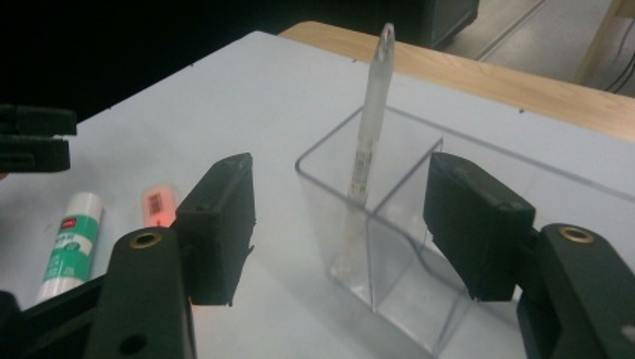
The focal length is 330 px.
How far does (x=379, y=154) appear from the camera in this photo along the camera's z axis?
0.609 ft

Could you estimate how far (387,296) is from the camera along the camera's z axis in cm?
16.9

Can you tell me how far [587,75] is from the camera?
53.47 inches

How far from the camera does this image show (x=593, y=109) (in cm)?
32.7

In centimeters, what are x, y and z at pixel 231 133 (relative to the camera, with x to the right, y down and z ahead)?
(-9.0, -4.8, 34.2)

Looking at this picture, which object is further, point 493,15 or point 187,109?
point 493,15

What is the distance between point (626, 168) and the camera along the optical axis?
0.25m

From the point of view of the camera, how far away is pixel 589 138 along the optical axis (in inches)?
10.75

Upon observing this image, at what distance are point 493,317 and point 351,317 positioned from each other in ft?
0.27

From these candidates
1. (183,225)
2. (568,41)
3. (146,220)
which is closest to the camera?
(183,225)

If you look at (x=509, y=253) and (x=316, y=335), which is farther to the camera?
(x=316, y=335)

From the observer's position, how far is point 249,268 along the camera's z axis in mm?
231

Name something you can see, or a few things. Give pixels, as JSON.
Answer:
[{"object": "clear pen", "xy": [367, 141]}]

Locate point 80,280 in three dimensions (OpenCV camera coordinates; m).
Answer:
(-0.166, 0.071, 0.226)

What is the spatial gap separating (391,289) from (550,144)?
0.21 m

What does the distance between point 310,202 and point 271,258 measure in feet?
0.30

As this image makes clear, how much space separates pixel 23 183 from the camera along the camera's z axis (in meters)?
0.33

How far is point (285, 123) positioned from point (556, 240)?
297 millimetres
